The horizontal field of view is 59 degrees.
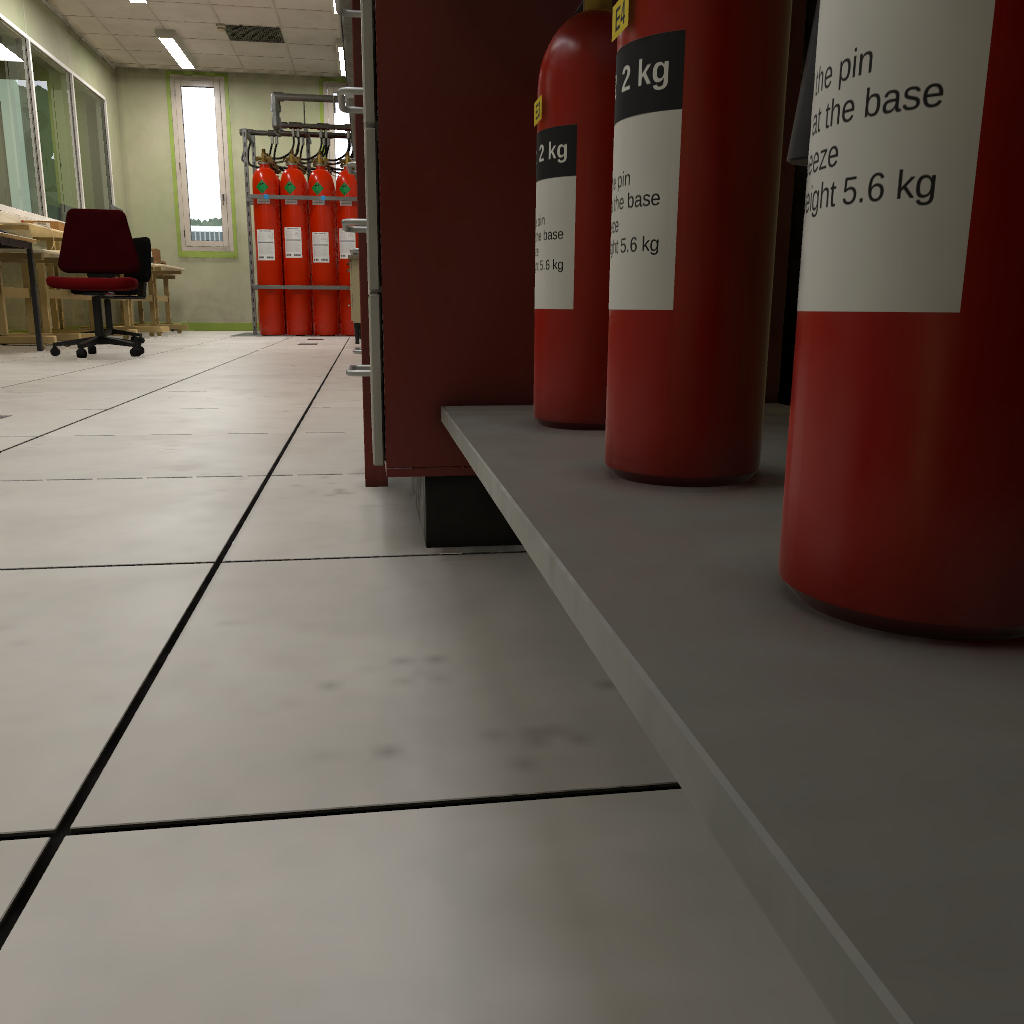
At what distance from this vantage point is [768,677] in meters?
0.303

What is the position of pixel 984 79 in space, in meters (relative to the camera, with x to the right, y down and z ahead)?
(0.153, -0.140, 0.292)

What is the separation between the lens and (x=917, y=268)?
312mm

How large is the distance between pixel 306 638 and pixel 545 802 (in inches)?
14.36

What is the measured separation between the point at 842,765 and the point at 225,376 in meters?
4.151

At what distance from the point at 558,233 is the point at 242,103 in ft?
38.732

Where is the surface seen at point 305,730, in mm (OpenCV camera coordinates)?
(-155, 164, 678)

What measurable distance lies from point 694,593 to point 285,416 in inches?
93.15

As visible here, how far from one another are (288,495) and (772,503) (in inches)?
42.94

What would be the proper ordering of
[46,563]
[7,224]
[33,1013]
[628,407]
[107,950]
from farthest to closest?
[7,224] → [46,563] → [628,407] → [107,950] → [33,1013]

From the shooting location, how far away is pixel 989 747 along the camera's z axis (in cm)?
25.6

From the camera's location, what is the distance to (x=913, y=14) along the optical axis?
30.0 cm

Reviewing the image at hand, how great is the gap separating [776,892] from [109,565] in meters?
1.058

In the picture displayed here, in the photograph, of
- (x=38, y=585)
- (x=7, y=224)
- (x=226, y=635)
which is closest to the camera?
(x=226, y=635)

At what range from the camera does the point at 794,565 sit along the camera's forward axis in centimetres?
37.3

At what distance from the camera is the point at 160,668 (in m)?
0.802

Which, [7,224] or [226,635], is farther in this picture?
[7,224]

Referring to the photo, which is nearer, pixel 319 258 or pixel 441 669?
pixel 441 669

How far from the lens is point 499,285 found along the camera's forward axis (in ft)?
3.659

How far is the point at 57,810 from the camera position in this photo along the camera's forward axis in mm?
568

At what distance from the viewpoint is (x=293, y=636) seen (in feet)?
2.858

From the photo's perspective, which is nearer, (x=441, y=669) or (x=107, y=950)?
(x=107, y=950)

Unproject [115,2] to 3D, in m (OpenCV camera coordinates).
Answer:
(-3.754, -4.823, 8.549)
